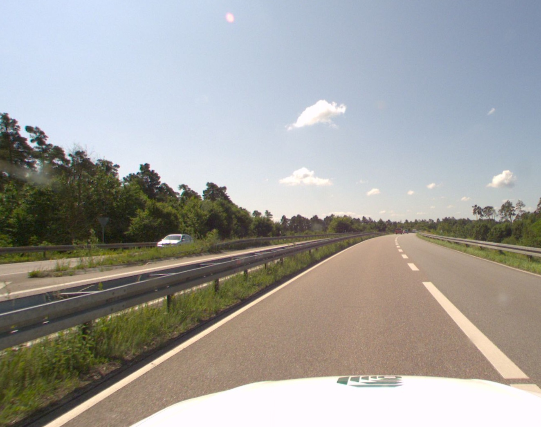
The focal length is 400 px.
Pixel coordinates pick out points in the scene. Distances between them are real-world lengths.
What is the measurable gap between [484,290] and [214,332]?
20.8 ft

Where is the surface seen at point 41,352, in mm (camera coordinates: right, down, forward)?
(-2277, 1439, 4778)

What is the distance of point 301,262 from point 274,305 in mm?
8571

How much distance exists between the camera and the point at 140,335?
5.78 metres

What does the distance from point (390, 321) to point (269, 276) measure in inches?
260

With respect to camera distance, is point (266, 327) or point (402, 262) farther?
point (402, 262)

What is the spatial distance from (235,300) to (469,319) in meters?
4.77

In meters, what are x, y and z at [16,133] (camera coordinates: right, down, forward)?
(-32.11, -10.31, 62.33)

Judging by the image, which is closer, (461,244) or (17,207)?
(461,244)

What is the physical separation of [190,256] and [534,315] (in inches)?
736

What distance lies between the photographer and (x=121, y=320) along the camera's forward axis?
231 inches

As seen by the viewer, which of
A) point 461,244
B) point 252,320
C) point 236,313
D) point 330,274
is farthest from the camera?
point 461,244

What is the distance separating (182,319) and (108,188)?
2032 inches

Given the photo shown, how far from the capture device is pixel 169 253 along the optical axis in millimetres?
21248

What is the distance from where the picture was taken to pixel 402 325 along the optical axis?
5.77m

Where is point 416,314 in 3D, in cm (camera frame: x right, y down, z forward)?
(255, 174, 648)

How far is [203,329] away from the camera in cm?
646

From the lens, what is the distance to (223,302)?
27.6ft

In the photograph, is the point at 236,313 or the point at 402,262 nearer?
the point at 236,313

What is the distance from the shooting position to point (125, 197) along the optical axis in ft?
189

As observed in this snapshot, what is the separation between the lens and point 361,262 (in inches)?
675

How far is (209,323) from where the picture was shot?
682 cm

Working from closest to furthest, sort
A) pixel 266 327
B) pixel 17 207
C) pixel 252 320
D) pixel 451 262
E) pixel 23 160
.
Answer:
1. pixel 266 327
2. pixel 252 320
3. pixel 451 262
4. pixel 17 207
5. pixel 23 160
